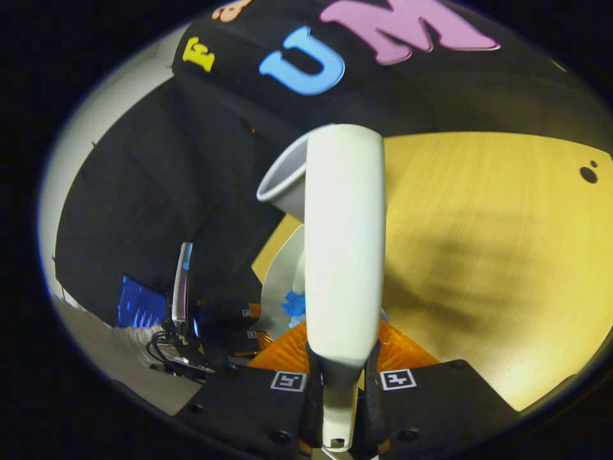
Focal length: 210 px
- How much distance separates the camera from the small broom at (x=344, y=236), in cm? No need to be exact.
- 9 centimeters
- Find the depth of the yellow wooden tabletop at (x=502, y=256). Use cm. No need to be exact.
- 14 centimeters
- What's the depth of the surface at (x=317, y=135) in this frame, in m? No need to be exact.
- 0.09 meters
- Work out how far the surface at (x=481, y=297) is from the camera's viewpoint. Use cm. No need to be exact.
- 14 centimeters
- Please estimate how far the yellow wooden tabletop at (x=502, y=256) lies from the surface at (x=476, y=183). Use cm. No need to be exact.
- 13 centimeters
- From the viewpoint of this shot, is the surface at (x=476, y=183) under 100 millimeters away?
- No
